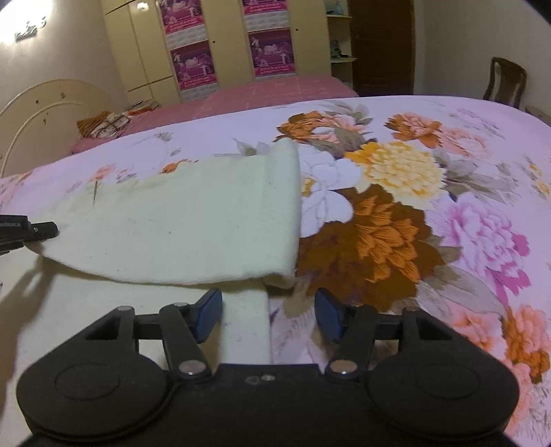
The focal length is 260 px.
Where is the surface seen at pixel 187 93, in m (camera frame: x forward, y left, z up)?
(2.136, 0.822, 1.395)

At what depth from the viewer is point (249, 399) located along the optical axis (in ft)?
0.157

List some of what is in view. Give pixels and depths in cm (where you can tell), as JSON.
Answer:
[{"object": "garment", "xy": [193, 226], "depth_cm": 20.5}, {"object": "wooden chair", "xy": [504, 82]}]

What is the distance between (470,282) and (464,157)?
191mm

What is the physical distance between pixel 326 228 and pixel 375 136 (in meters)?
0.181

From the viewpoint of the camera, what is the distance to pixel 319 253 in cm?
18.1

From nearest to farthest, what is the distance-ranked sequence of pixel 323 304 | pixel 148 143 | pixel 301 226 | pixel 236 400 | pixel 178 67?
pixel 236 400 → pixel 323 304 → pixel 301 226 → pixel 148 143 → pixel 178 67

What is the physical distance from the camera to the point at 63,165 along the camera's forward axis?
44.2 centimetres

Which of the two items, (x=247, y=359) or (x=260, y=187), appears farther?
(x=260, y=187)

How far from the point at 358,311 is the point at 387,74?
3267mm

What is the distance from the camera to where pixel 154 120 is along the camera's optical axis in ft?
5.170

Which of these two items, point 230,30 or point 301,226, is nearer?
point 301,226

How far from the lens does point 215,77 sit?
2.059 meters

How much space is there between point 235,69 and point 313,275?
2.457m

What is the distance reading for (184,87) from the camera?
82.38 inches

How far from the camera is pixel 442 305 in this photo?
135mm

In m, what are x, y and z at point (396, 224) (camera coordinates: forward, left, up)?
(0.188, -0.099, 0.009)

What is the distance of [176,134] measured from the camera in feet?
1.300
